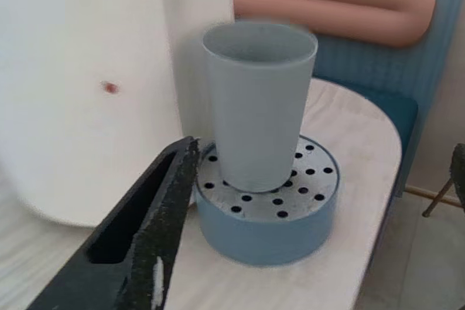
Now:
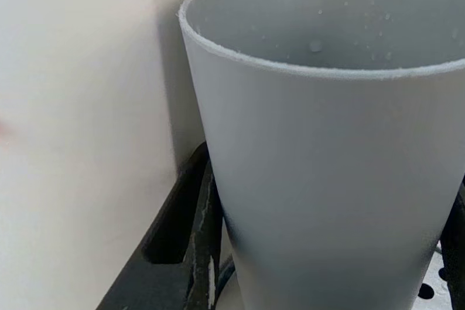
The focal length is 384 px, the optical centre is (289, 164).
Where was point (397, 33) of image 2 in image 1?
[261, 35]
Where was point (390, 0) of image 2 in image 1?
[256, 22]
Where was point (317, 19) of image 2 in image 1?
[227, 31]
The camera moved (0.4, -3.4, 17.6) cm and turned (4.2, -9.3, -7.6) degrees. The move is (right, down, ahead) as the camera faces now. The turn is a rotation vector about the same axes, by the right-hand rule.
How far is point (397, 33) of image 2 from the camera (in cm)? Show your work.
In image 1: (261, 35)
Lens distortion: small
Without the rotation = (261, 35) rotated by (-4.2, 9.3, 7.6) degrees = (338, 67)
Shift in x = 338 - 397 = -59 px
Pixels from centre = 338 - 289 = 49 px
Depth = (focal length × move right - pixels from centre × move ahead) / shift = (384 × 0.4 - 49 × 17.6) / (-59) = (153.6 - 862.4) / (-59) = -708.8 / (-59) = 12.0 cm
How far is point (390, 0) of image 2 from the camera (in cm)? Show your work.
In image 1: (256, 22)
Lens distortion: small
Without the rotation = (256, 22) rotated by (-4.2, 9.3, 7.6) degrees = (335, 54)
Shift in x = 335 - 390 = -55 px
Pixels from centre = 335 - 289 = 46 px
Depth = (focal length × move right - pixels from centre × move ahead) / shift = (384 × 0.4 - 46 × 17.6) / (-55) = (153.6 - 809.6) / (-55) = -656 / (-55) = 11.9 cm
